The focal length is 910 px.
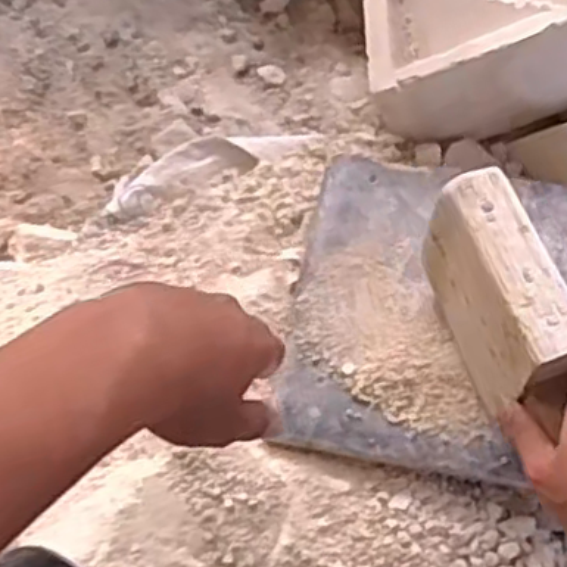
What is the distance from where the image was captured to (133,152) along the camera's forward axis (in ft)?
2.741

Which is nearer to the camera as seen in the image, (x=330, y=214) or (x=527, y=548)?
(x=527, y=548)

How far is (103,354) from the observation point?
0.349 meters

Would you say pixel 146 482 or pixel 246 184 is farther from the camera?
pixel 246 184

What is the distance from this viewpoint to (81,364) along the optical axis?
13.42 inches

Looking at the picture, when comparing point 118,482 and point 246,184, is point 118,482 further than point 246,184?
No

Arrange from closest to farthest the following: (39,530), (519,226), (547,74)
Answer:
(519,226) < (39,530) < (547,74)

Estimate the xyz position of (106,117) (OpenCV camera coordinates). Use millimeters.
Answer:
(-161, -154, 861)

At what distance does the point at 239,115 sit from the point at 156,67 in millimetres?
104

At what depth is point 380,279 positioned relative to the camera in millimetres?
700

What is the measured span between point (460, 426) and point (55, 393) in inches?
15.06

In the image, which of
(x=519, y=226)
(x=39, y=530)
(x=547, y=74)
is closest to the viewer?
(x=519, y=226)

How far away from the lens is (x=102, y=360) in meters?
0.346

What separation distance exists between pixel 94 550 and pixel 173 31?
503 mm

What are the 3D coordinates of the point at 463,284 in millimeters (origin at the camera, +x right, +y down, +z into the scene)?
(123, 1, 613)

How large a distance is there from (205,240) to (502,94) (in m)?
0.276

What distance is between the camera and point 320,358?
0.676 meters

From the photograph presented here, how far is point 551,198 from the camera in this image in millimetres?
724

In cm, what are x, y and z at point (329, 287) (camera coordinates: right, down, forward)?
(3.6, 0.3, 70.1)

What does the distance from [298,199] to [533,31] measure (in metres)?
0.231

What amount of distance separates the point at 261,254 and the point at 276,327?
0.067 metres

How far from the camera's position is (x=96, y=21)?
91.2cm

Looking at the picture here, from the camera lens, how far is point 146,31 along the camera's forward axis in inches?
35.50
